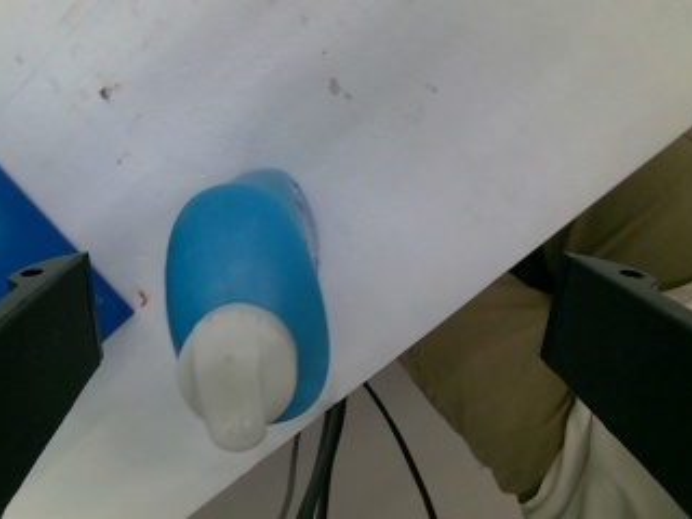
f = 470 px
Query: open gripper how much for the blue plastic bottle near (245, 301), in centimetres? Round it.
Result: 5 centimetres.
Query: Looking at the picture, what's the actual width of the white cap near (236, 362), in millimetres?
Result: 32 millimetres.
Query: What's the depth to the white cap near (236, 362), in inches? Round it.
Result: 5 inches.
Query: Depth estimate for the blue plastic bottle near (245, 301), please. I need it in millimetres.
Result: 138 millimetres.
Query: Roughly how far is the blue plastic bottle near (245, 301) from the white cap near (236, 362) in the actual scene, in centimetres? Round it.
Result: 2 centimetres.
